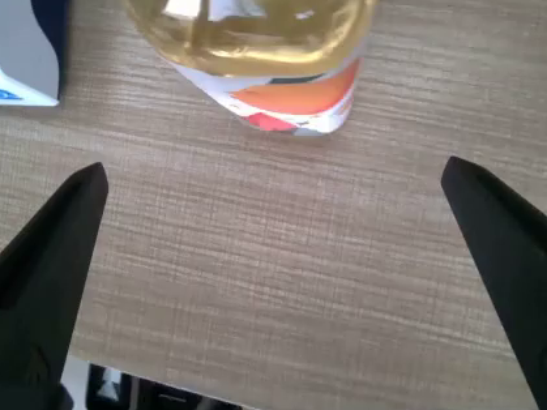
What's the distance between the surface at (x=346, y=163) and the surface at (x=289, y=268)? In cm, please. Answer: About 6.0 centimetres
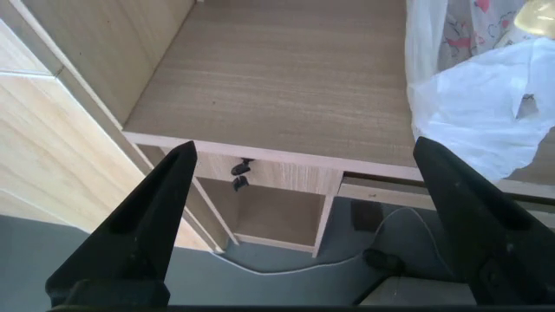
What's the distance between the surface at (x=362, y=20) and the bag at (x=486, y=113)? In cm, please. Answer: About 31.2 centimetres
